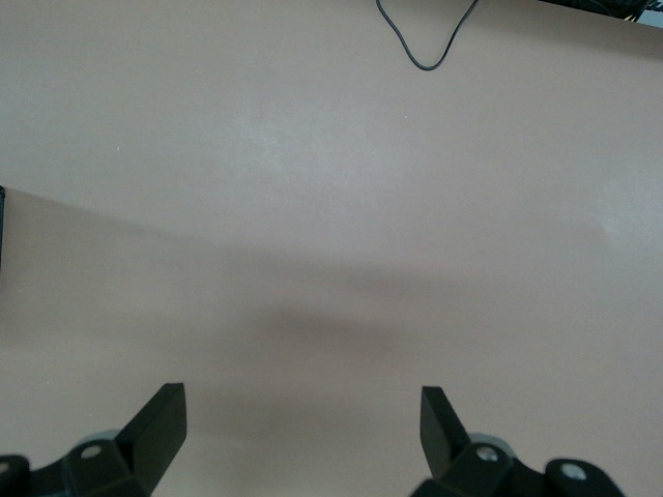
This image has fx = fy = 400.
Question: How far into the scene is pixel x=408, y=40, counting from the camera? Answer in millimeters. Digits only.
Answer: 542

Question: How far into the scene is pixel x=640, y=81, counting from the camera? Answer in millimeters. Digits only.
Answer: 560

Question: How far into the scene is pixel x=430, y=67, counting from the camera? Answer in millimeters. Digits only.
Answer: 548

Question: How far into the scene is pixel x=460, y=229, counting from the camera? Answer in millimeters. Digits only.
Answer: 574

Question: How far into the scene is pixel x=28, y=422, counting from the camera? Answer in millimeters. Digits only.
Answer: 580

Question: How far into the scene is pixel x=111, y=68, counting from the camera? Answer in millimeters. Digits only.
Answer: 532

